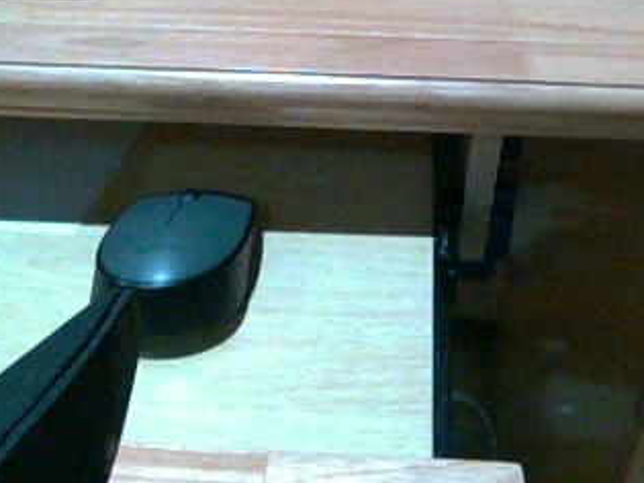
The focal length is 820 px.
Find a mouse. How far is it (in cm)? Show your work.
Position in the image: (180, 248)
Edges: (97, 274), (256, 274)
Apparent size = 256 - 97 = 159 px
Physical size: about 5.7 cm
Distance = focal length * physical size / apparent size = 820 * 5.7 / 159 = 29.4 cm
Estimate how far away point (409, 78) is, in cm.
32.1
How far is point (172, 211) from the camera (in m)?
0.306
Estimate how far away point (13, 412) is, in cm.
7.5
